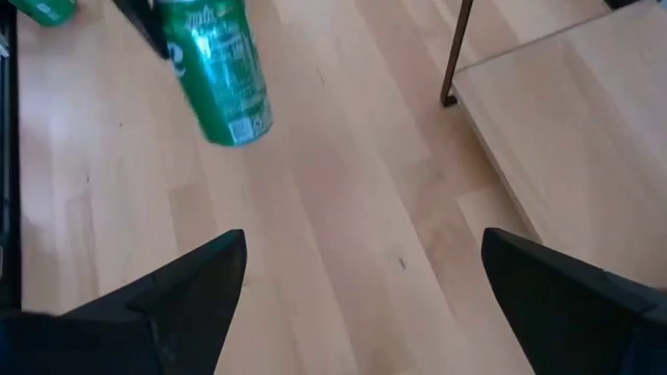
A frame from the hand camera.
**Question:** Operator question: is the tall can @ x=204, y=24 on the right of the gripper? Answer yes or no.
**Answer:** No

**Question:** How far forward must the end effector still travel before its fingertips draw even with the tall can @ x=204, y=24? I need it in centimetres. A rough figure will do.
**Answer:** 14 centimeters

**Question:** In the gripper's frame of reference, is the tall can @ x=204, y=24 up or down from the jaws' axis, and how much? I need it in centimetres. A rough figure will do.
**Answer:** Up 8 centimeters

